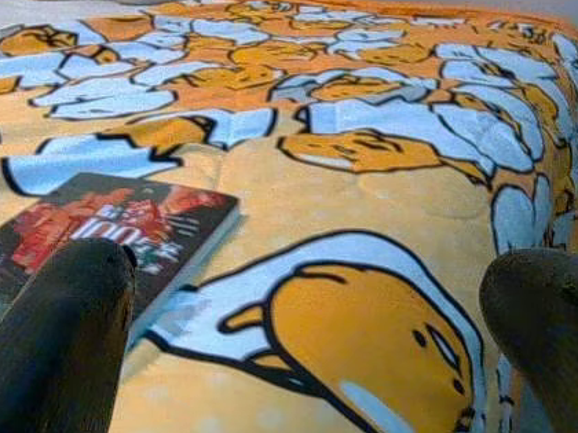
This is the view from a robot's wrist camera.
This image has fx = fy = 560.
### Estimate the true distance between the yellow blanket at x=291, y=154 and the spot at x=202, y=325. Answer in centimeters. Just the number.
23

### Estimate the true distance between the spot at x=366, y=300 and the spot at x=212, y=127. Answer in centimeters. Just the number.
27

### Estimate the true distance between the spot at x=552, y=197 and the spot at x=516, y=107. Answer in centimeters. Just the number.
12

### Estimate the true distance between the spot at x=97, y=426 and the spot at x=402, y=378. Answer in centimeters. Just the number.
25

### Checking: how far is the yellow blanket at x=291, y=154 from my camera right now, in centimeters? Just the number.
49

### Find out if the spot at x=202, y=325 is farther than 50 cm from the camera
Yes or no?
no

